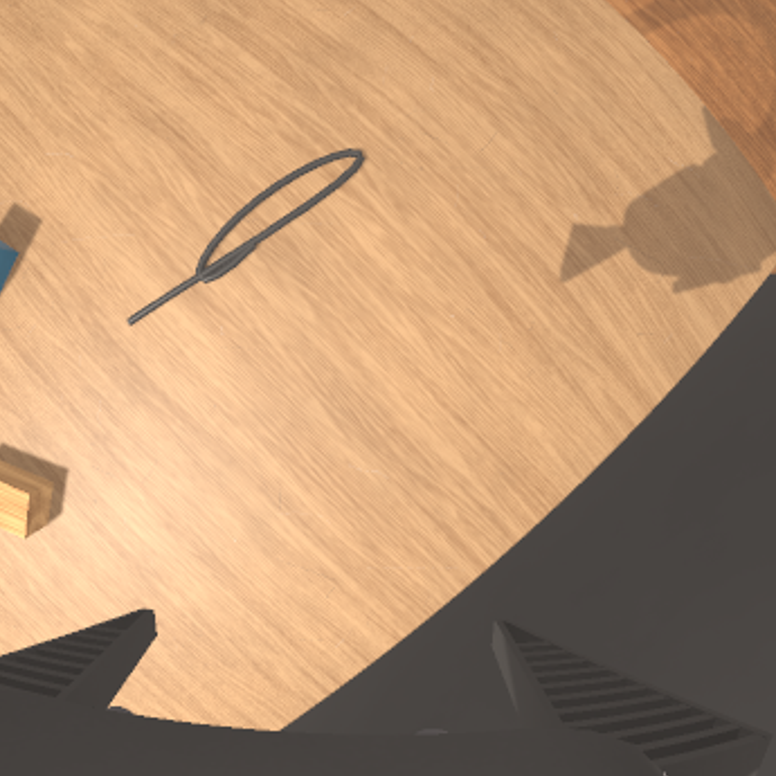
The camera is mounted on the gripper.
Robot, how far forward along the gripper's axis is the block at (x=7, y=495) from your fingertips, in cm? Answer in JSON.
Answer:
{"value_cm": 23.9}
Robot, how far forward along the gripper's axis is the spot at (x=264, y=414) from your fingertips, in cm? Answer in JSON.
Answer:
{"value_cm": 27.5}
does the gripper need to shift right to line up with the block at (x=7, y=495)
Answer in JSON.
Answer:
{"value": false}
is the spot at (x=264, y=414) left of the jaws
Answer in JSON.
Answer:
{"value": true}
